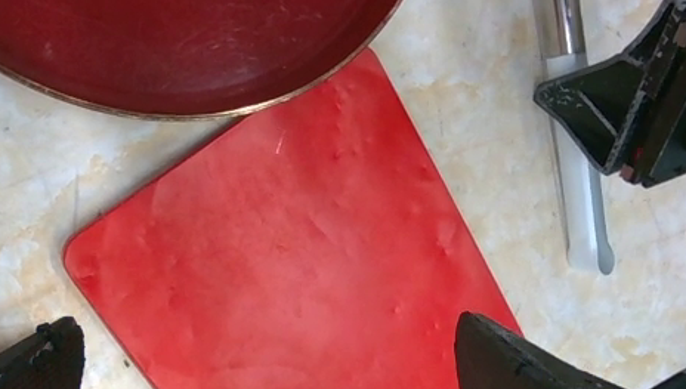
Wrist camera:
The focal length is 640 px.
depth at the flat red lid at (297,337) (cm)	35
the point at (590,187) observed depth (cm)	43
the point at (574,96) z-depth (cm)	40
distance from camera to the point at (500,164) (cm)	42
